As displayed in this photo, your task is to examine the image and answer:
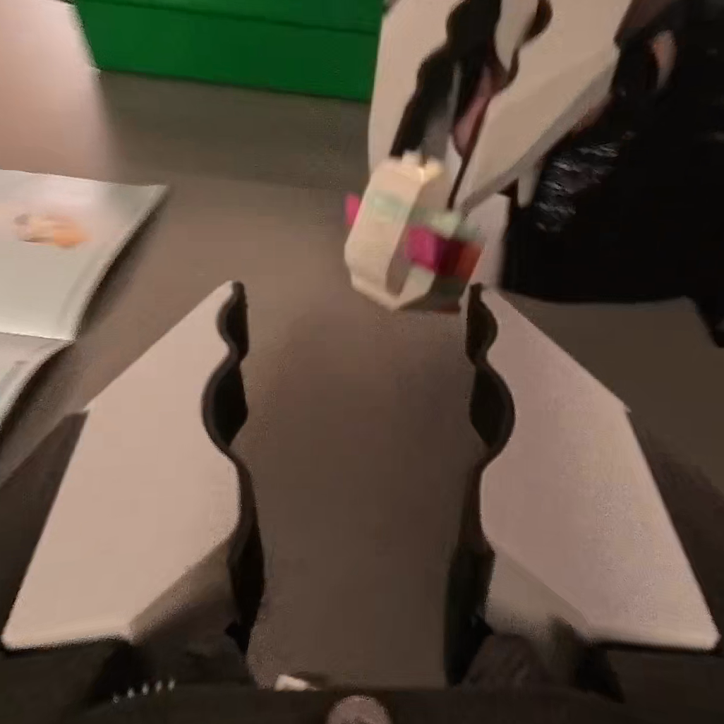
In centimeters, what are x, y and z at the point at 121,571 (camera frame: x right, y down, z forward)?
(-2.9, 2.5, 6.9)

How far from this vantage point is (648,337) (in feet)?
0.903

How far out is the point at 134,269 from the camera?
0.278 m

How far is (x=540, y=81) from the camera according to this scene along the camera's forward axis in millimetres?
143

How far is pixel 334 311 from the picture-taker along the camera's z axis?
26.9 centimetres

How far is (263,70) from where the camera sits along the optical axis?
41.4cm

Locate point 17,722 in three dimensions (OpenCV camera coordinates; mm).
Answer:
(-33, 34, 55)

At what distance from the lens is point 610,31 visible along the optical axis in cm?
15.1

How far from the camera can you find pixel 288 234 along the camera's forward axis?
306 millimetres

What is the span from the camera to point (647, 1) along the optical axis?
0.514 feet

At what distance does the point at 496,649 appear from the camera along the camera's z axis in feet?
0.200
